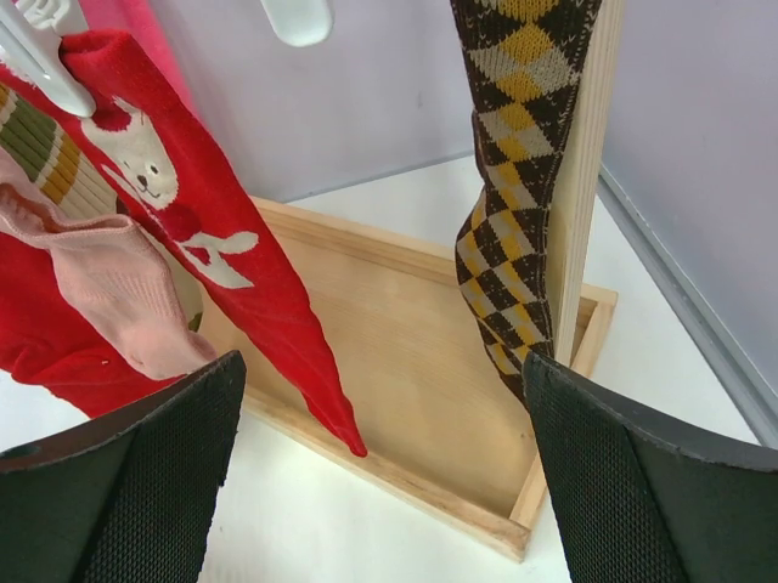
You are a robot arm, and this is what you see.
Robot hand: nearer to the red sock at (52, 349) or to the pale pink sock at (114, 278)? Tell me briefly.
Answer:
The pale pink sock is closer.
